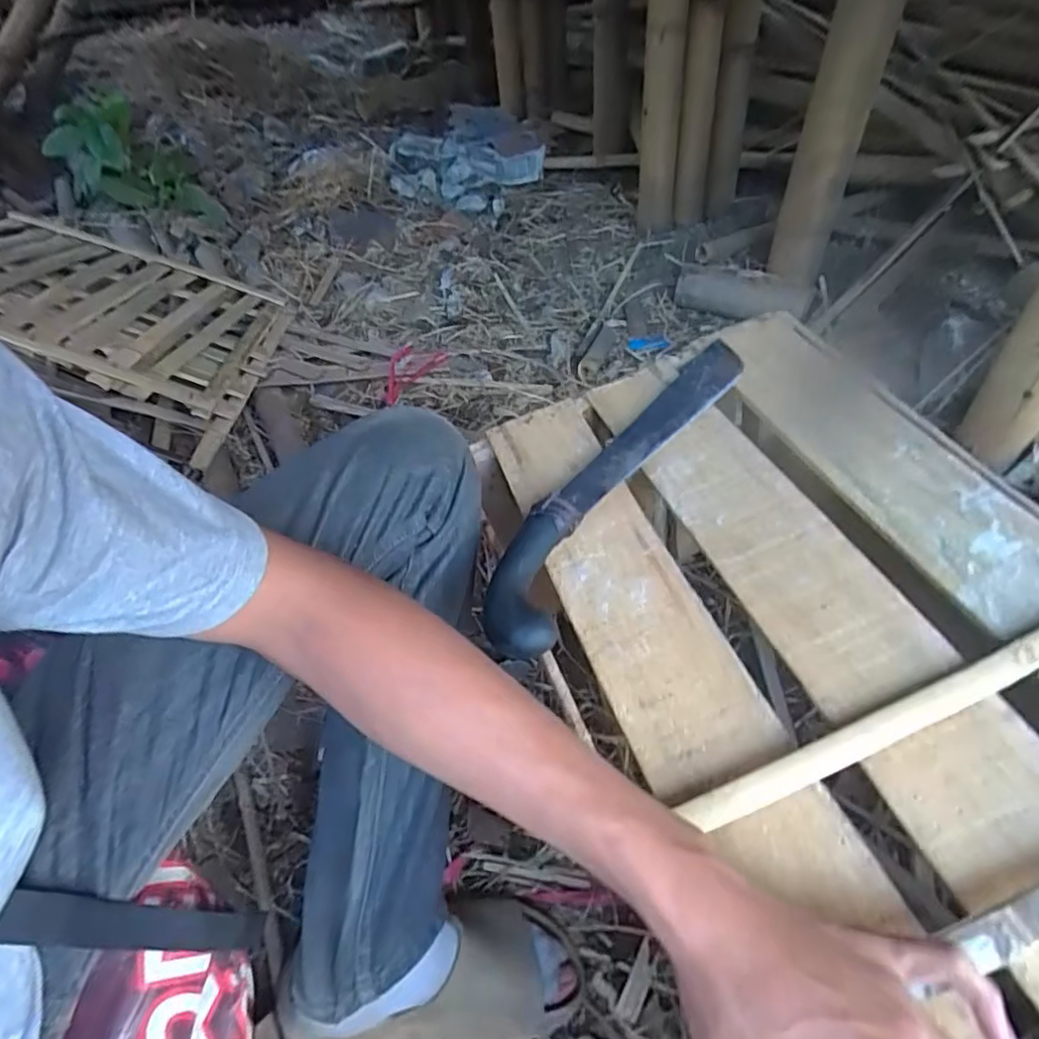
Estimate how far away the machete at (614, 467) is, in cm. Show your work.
Edge pixels: (715, 340), (498, 657)
Real size ≈ 31.9 cm
Size in the image = sqrt((715 - 498)^2 + (657 - 340)^2) = 384 px
Focal length ≈ 610 px
Distance from the camera = focal length * real size / size in the image = 610 * 31.9 / 384 = 50.7 cm
